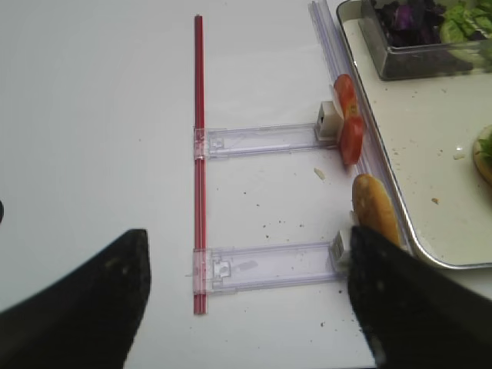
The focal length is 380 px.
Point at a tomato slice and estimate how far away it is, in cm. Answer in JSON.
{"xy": [352, 131], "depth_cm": 34.7}
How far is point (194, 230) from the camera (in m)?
0.353
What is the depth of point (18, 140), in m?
0.420
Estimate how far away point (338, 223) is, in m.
0.352
